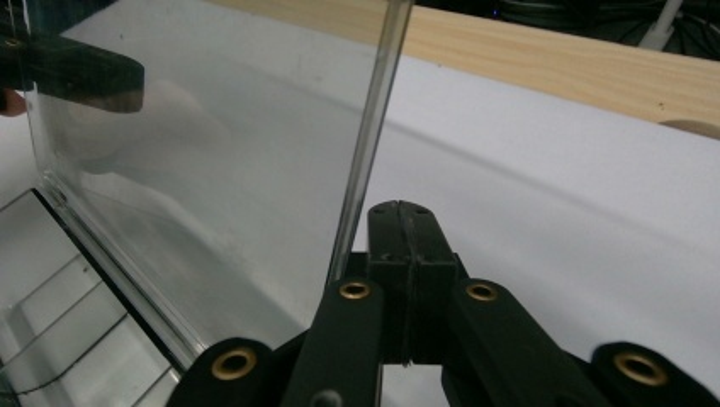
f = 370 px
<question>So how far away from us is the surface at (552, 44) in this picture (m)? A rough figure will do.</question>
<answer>0.27 metres</answer>
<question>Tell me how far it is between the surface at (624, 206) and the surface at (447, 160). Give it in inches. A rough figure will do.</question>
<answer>3 inches</answer>
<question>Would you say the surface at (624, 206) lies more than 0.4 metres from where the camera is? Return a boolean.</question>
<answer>false</answer>
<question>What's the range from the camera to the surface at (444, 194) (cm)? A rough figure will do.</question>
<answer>19 centimetres</answer>
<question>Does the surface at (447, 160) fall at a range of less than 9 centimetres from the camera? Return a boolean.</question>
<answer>false</answer>
